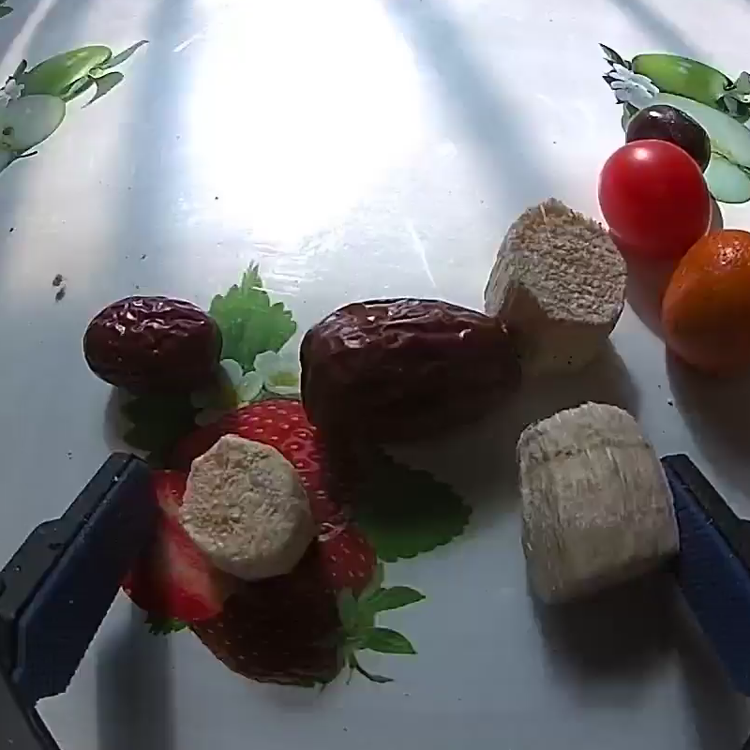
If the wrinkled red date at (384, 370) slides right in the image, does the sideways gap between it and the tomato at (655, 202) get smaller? yes
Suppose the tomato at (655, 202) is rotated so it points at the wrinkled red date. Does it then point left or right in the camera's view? left
